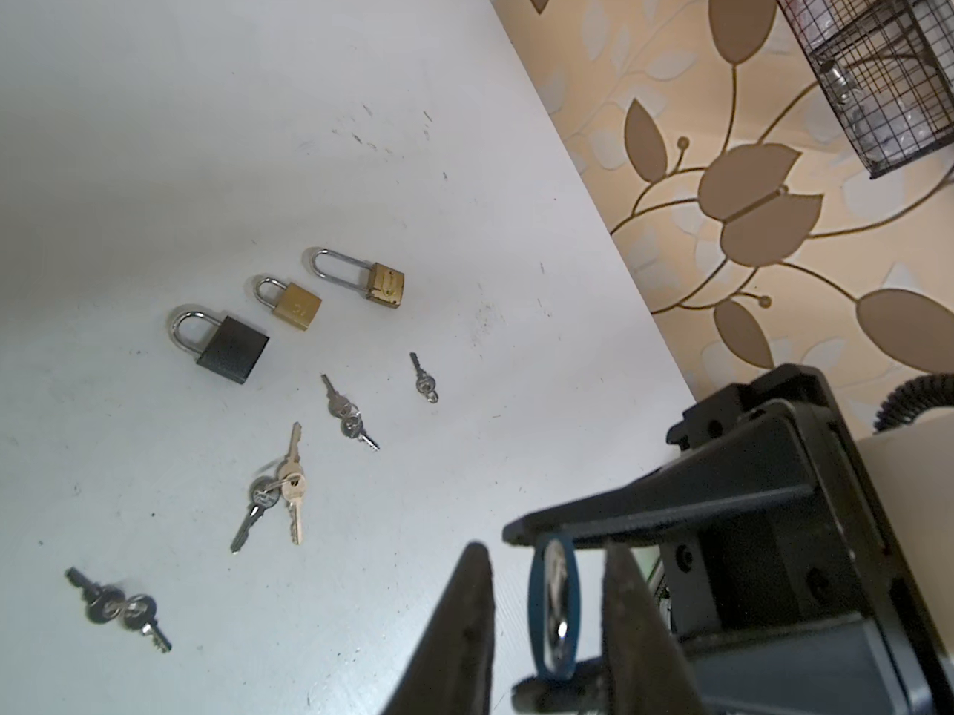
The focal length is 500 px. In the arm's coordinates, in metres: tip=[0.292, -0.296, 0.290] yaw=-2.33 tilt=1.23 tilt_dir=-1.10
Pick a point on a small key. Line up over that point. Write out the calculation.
Small key: at (140, 610)
Where the gripper would land: (183, 644)
Offset right in the picture ~ -0.024 m
Offset up in the picture ~ 0.013 m
Picture right, in the arm's axes = (cos(yaw), sin(yaw)) = (cos(-2.33), sin(-2.33)) = (-0.688, -0.725)
Picture up, in the arm's axes = (-sin(yaw), cos(yaw)) = (0.725, -0.688)
Move = offset right * picture right + offset up * picture up = -0.024 * (-0.688, -0.725) + 0.013 * (0.725, -0.688) = (0.026, 0.008) m
Target = tip + move = (0.292, -0.296) + (0.026, 0.008) = (0.318, -0.288) m
Distance to move = sqrt(0.026**2 + 0.008**2) = 0.027 m
Lined up before the move (within 0.02 m)? 0.027 >= 0.02, so no
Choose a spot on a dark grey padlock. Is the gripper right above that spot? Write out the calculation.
Dark grey padlock: at (229, 356)
Where the gripper would land: (183, 644)
Offset right in the picture ~ -0.030 m (as if seen from straight overhead; perspective puts the point's pixel right of the landing spot)
Offset up in the picture ~ 0.138 m
Picture right, in the arm's axes = (cos(yaw), sin(yaw)) = (cos(-2.33), sin(-2.33)) = (-0.688, -0.725)
Picture up, in the arm's axes = (-sin(yaw), cos(yaw)) = (0.725, -0.688)
Move = offset right * picture right + offset up * picture up = -0.030 * (-0.688, -0.725) + 0.138 * (0.725, -0.688) = (0.121, -0.073) m
Target = tip + move = (0.292, -0.296) + (0.121, -0.073) = (0.413, -0.369) m
Distance to move = sqrt(0.121**2 + (-0.073)**2) = 0.141 m
Lined up (within 0.02 m)? 0.141 >= 0.02, so no
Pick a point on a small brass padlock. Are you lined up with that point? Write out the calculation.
Small brass padlock: at (383, 288)
Where the gripper would land: (183, 644)
Offset right in the picture ~ 0.051 m
Offset up in the picture ~ 0.224 m
Picture right, in the arm's axes = (cos(yaw), sin(yaw)) = (cos(-2.33), sin(-2.33)) = (-0.688, -0.725)
Picture up, in the arm's axes = (-sin(yaw), cos(yaw)) = (0.725, -0.688)
Move = offset right * picture right + offset up * picture up = 0.051 * (-0.688, -0.725) + 0.224 * (0.725, -0.688) = (0.127, -0.191) m
Target = tip + move = (0.292, -0.296) + (0.127, -0.191) = (0.419, -0.487) m
Distance to move = sqrt(0.127**2 + (-0.191)**2) = 0.229 m
Lined up (within 0.02 m)? 0.229 >= 0.02, so no
